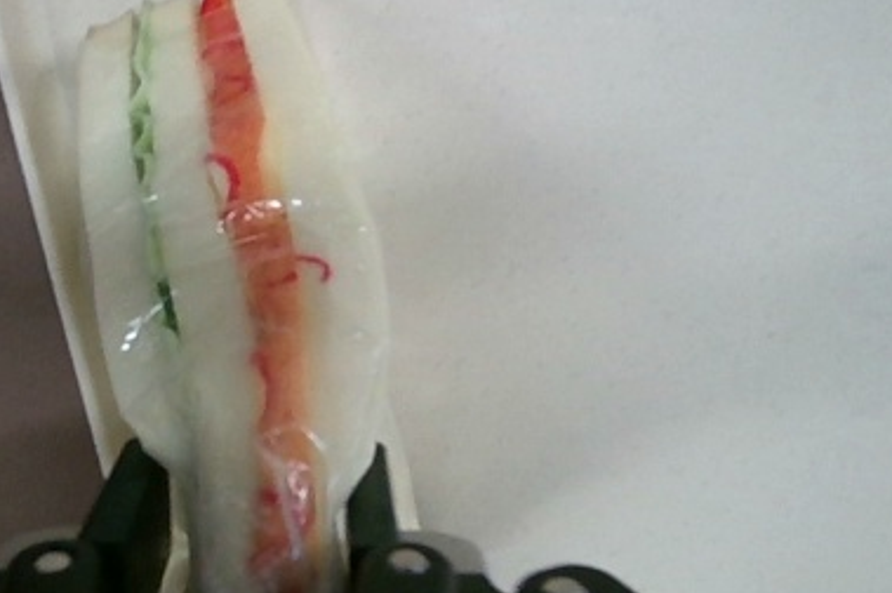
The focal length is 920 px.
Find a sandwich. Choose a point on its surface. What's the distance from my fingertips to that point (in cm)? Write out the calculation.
Where the fingertips would meet: at (258, 488), depth ~ 16.3 cm
Sandwich: at (234, 300), depth ~ 13.7 cm
Forward = object depth - fingertip depth = 13.7 - 16.3 = -2.6 cm
Right of the fingertips ~ -0.2 cm
Down from the fingertips ~ -3.7 cm
Distance = sqrt(forward**2 + right**2 + down**2) = sqrt((-2.6)**2 + (-0.2)**2 + (-3.7)**2) = 4.5 cm
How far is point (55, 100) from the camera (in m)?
0.22
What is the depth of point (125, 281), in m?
0.14
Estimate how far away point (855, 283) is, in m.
0.21
